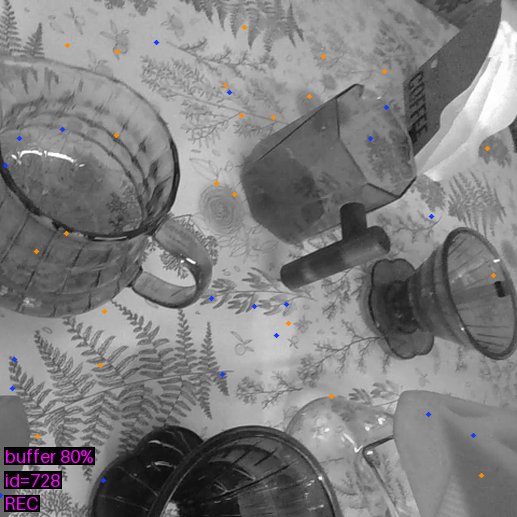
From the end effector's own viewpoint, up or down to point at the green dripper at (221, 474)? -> down
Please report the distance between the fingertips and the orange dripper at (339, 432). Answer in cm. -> 26.5
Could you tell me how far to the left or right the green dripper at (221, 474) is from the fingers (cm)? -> right 0.7
